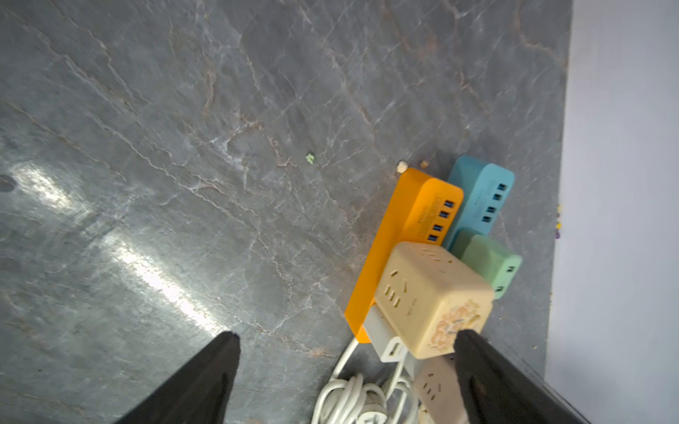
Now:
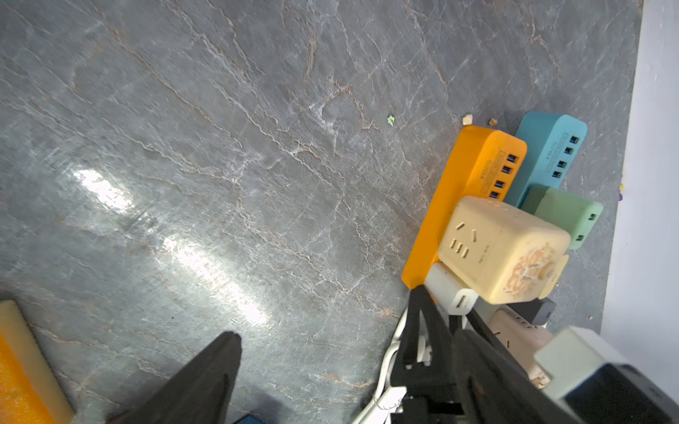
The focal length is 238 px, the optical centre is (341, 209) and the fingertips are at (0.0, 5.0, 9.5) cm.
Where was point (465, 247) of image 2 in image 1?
[397, 296]
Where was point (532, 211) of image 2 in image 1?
[461, 258]
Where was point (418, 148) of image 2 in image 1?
[344, 187]
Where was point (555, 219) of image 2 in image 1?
[481, 268]
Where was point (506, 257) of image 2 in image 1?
[430, 314]
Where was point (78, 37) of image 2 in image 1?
out of view
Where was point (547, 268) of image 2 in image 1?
[472, 322]
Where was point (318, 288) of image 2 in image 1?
[233, 330]
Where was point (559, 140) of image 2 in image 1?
[487, 187]
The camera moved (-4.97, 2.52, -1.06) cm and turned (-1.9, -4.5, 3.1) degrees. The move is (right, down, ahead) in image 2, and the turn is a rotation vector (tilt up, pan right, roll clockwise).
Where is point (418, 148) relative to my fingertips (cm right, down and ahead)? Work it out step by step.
Same point in image 1: (344, 187)
Lens distortion: small
Corrected for the turn = (344, 187) rotated by (1.9, 4.5, -3.1) degrees = (361, 178)
Disparity in x = 361 − 418 = -57 px
Pixels from centre = 361 − 341 = 20 px
Depth = (focal length × move right − pixels from centre × move ahead) / disparity = (238 × (-4.97) − 20 × (-1.06)) / (-57) = (-1182.86 − (-21.2)) / (-57) = -1161.66 / (-57) = 20.4 cm
Right of the camera ≈ 6.6 cm
Down from the camera ≈ -4.8 cm
From the fingertips = (right, down, depth) − fingertips = (6.6, -4.8, 20.4) − (0.0, 5.0, 9.5) = (6.6, -9.8, 10.9) cm
If I closed now, would that point be between the fingertips? no
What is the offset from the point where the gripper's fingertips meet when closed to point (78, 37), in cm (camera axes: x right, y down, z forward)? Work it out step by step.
Same point in image 1: out of view, so can't triangulate
Depth by eye ≈ 11.9 cm
Right of the camera ≈ -13.2 cm
Down from the camera ≈ -8.1 cm
From the fingertips = (right, down, depth) − fingertips = (-13.2, -8.1, 11.9) − (0.0, 5.0, 9.5) = (-13.2, -13.1, 2.4) cm
If I closed now, would that point be between the fingertips? no
